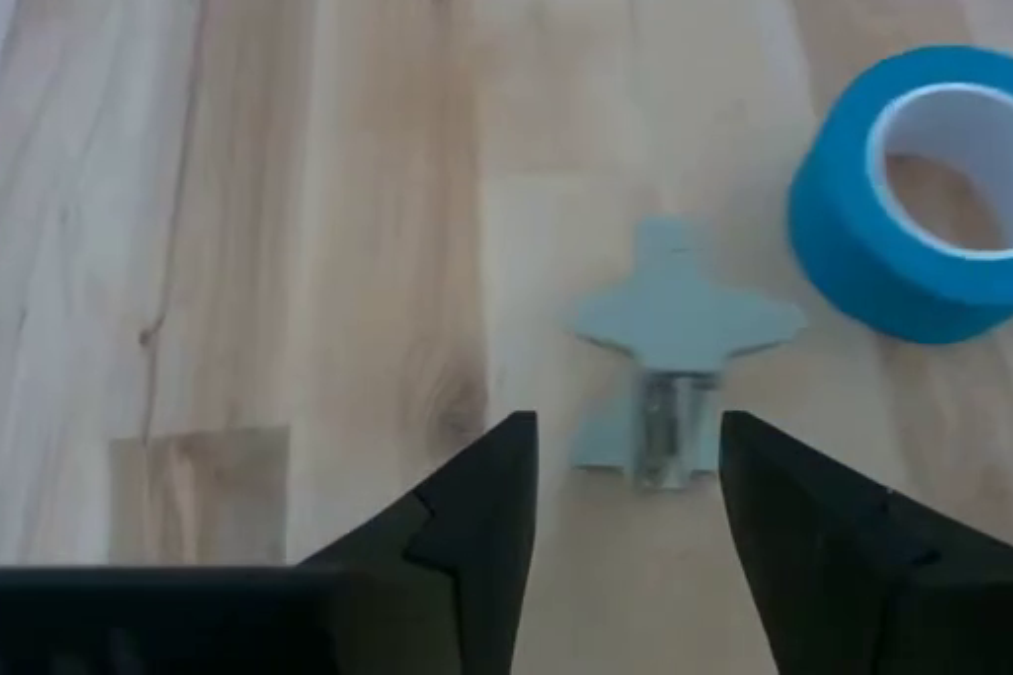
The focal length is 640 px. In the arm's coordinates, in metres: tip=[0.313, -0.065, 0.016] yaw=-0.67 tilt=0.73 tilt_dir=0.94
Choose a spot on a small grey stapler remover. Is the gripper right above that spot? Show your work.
Small grey stapler remover: pixel (664, 360)
Spot straight below the gripper: (628, 464)
Gap right in the picture ≈ 0.005 m
Gap up in the picture ≈ 0.010 m
Picture right, in the arm's axes = (cos(yaw), sin(yaw)) = (cos(-0.67), sin(-0.67)) = (0.784, -0.621)
Picture up, in the arm's axes = (-sin(yaw), cos(yaw)) = (0.621, 0.784)
Move = gap right · picture right + gap up · picture up = 0.005 · (0.784, -0.621) + 0.010 · (0.621, 0.784) = (0.010, 0.005) m
Goal = tip + move = (0.313, -0.065) + (0.010, 0.005) = (0.323, -0.060) m
Length of the move = √(0.010² + 0.005²) = 0.011 m
Lined up (within 0.02 m)? 0.011 < 0.02, so yes
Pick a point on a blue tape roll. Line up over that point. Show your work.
Blue tape roll: pixel (956, 190)
Spot straight below the gripper: (628, 464)
Gap right in the picture ≈ 0.083 m
Gap up in the picture ≈ 0.066 m
Picture right, in the arm's axes = (cos(yaw), sin(yaw)) = (cos(-0.67), sin(-0.67)) = (0.784, -0.621)
Picture up, in the arm's axes = (-sin(yaw), cos(yaw)) = (0.621, 0.784)
Move = gap right · picture right + gap up · picture up = 0.083 · (0.784, -0.621) + 0.066 · (0.621, 0.784) = (0.106, 0.000) m
Goal = tip + move = (0.313, -0.065) + (0.106, 0.000) = (0.419, -0.065) m
Length of the move = √(0.106² + 0.000²) = 0.106 m
Lined up already (within 0.02 m)? 0.106 ≥ 0.02, so no
